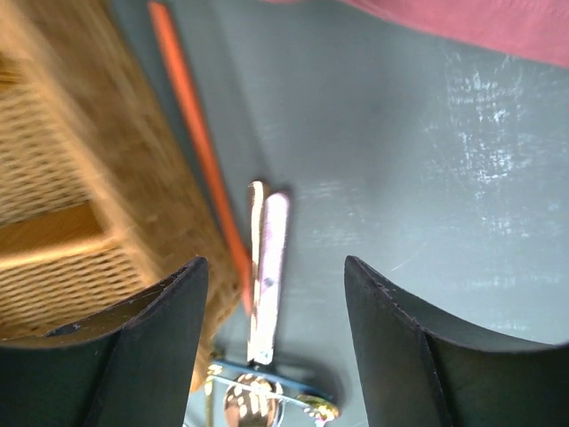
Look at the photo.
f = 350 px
Along the viewing direction, how far away is the table near column 463, row 178?
[A] 6.3 inches [B] 0.7 inches [C] 3.0 inches [D] 1.5 inches
=> [A] 6.3 inches
Estimate the real-world distance between the table near column 463, row 178 and the spot at column 298, row 354.
[A] 2.0 inches [B] 6.3 inches [C] 1.1 inches [D] 3.6 inches
=> [B] 6.3 inches
Kindly provide the distance between the spot at column 398, row 49 and the spot at column 13, row 233.
[A] 30.5 inches [B] 5.7 inches [C] 10.0 inches [D] 17.5 inches
=> [C] 10.0 inches
Of the spot at column 368, row 368 and the spot at column 304, row 208, which lies nearer to the camera?
[A] the spot at column 304, row 208 [B] the spot at column 368, row 368
=> [B] the spot at column 368, row 368
Estimate the distance from the camera to the spot at column 13, row 233.
[A] 8.9 inches [B] 4.1 inches
=> [A] 8.9 inches
